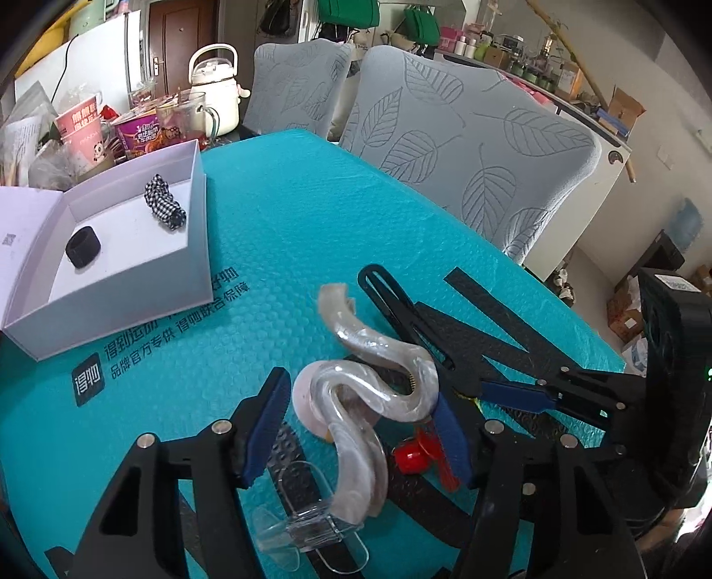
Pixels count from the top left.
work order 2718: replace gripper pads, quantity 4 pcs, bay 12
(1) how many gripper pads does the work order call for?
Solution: 4 pcs
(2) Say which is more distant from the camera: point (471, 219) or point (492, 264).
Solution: point (471, 219)
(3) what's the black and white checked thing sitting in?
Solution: an open white box
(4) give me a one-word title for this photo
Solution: clutter
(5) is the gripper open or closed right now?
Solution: the gripper is open.
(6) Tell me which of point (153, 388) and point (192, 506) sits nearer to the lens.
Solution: point (192, 506)
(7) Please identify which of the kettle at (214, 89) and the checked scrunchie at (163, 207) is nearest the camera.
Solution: the checked scrunchie
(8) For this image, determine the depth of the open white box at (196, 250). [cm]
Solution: 17.1 cm
